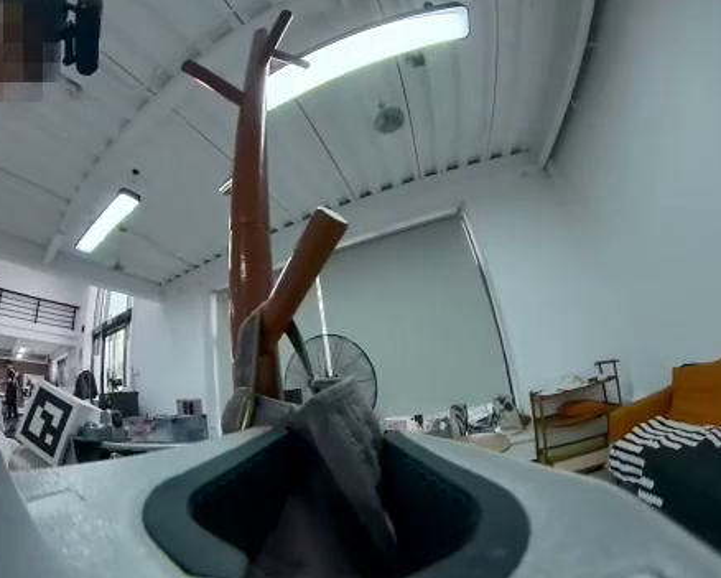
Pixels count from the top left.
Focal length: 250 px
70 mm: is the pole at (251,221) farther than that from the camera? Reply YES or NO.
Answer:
YES.
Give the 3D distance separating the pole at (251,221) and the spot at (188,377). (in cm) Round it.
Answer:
373
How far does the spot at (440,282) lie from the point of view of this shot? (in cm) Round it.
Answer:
243
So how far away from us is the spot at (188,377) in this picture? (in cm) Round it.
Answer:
284
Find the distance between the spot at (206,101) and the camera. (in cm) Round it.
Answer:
127
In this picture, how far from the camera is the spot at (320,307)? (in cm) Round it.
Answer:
275
